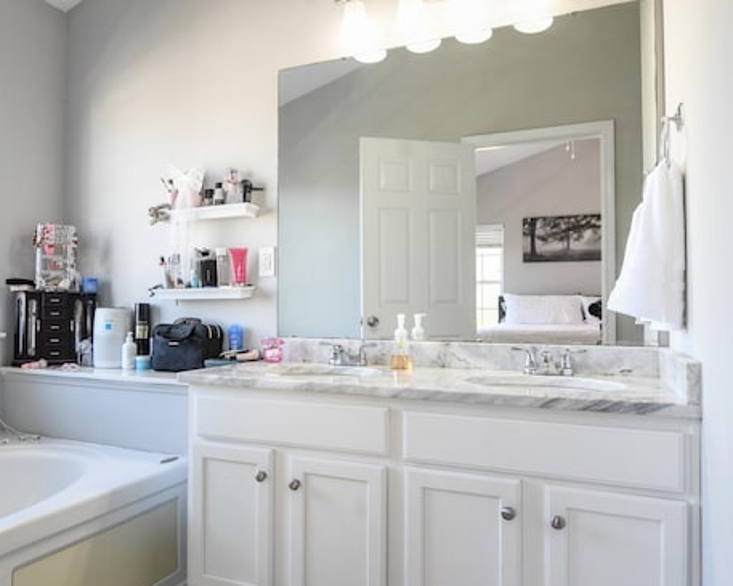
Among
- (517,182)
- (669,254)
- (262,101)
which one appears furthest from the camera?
(262,101)

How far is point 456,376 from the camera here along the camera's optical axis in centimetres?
192

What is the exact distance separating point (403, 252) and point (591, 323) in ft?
2.29

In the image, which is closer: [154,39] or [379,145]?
[379,145]

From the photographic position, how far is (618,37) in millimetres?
2025

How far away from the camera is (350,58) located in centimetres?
236

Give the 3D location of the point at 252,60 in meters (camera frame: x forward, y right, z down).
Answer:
(2.54, -0.50, -1.00)

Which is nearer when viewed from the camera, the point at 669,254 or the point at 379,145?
the point at 669,254

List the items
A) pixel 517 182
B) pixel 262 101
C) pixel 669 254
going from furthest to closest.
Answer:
pixel 262 101, pixel 517 182, pixel 669 254

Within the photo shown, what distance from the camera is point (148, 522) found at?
1.94 metres

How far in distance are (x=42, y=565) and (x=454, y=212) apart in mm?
1750

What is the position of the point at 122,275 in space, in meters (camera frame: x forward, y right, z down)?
(2.75, -1.19, -0.09)

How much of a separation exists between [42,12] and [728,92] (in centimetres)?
299

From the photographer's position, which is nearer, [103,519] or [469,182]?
[103,519]

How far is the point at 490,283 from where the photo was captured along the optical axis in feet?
6.99

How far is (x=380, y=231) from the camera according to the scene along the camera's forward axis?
2284 millimetres

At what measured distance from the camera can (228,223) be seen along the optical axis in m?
2.55

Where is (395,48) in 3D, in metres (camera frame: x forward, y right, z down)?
(2.31, 0.10, -0.93)

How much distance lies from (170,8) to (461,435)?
2366 mm

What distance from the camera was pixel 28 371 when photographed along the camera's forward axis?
2466 mm

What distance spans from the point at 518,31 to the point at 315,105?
2.63ft

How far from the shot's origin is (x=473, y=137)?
7.11 ft

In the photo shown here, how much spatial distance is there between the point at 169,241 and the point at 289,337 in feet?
2.56
